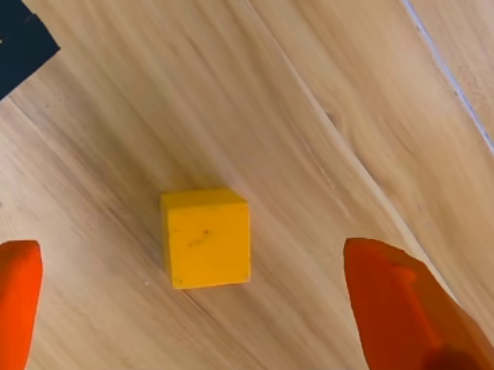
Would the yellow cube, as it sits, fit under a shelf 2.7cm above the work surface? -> No
